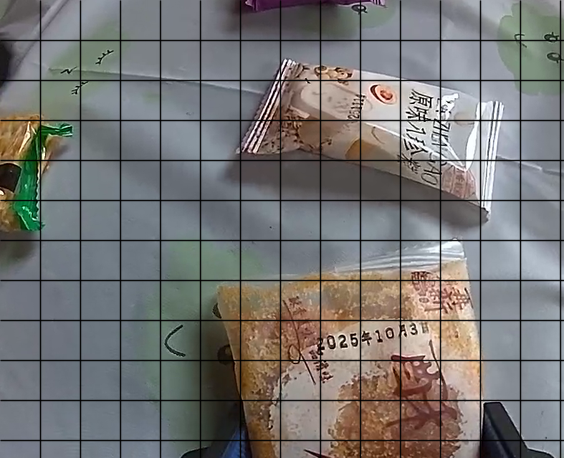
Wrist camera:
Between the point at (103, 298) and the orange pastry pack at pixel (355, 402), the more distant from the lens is the point at (103, 298).
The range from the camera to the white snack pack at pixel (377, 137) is 138 mm.
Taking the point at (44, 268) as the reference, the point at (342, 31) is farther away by 32 mm.
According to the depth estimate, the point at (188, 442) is 119 mm from the camera.
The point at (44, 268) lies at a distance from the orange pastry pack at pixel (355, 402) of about 124 mm.
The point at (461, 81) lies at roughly 165 mm from the camera.
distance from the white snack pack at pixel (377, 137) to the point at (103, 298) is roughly 106 mm
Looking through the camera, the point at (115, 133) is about 173 mm away.
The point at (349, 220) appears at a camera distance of 143 mm.
